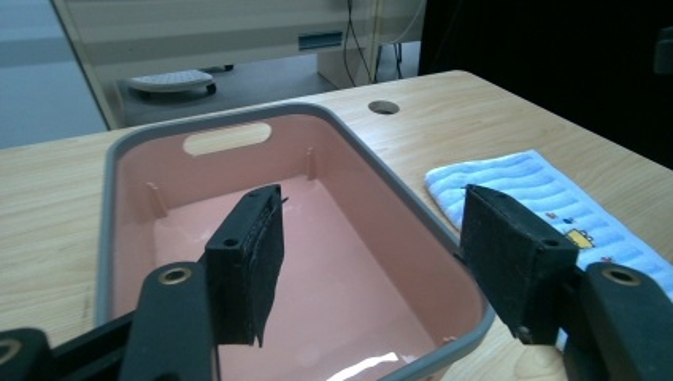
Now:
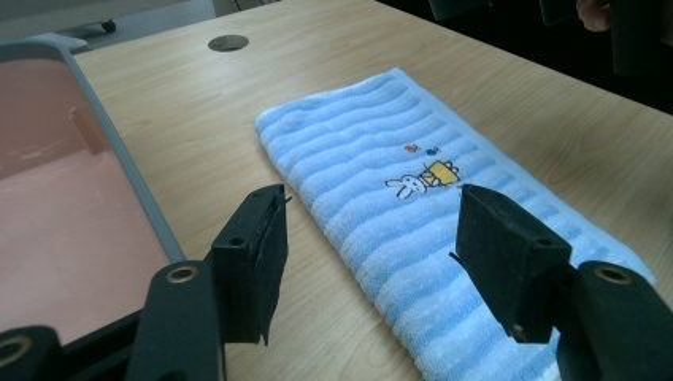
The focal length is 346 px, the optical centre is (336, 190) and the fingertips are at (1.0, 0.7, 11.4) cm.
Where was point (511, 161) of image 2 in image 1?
[637, 238]
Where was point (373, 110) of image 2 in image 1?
[516, 180]
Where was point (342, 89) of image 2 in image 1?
[489, 160]
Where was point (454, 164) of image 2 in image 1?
[589, 233]
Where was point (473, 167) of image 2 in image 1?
[606, 238]
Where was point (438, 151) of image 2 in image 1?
[573, 221]
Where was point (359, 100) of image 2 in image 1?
[504, 171]
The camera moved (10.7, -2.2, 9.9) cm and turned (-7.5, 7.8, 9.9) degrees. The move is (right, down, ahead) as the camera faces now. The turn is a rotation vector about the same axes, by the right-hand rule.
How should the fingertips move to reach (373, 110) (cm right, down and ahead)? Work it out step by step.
Match in image 1: (516, 180)
Lens distortion: small
With the camera's turn undone = (516, 180) rotated by (7.5, -7.8, -9.9) degrees = (455, 110)
Shift in x = 455 - 373 = 82 px
Pixels from centre = 455 - 336 = 119 px
Depth = (focal length · move right - pixels from centre · move ahead) / shift = (346 · 10.7 - 119 · 9.9) / 82 = (3702.2 - 1178.1) / 82 = 2524.1 / 82 = 30.8 cm
Right of the camera = (x - centre x) · depth / focal length = (373 - 336) · 30.8 / 346 = 3.3 cm
Down from the camera = (y - centre y) · depth / focal length = (110 - 190) · 30.8 / 346 = -7.1 cm
Offset = (right, down, depth) - fingertips = (3.3, -7.1, 30.8) - (1.0, 0.7, 11.4) = (2.3, -7.8, 19.4) cm
Between the fingers? no
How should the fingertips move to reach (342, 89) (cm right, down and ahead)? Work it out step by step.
Match in image 1: (489, 160)
Lens distortion: small
With the camera's turn undone = (489, 160) rotated by (7.5, -7.8, -9.9) degrees = (428, 95)
Shift in x = 428 - 342 = 86 px
Pixels from centre = 428 - 336 = 92 px
Depth = (focal length · move right - pixels from centre · move ahead) / shift = (346 · 10.7 - 92 · 9.9) / 86 = (3702.2 - 910.8) / 86 = 2791.4 / 86 = 32.5 cm
Right of the camera = (x - centre x) · depth / focal length = (342 - 336) · 32.5 / 346 = 0.6 cm
Down from the camera = (y - centre y) · depth / focal length = (89 - 190) · 32.5 / 346 = -9.5 cm
Offset = (right, down, depth) - fingertips = (0.6, -9.5, 32.5) - (1.0, 0.7, 11.4) = (-0.4, -10.2, 21.1) cm
Between the fingers? no
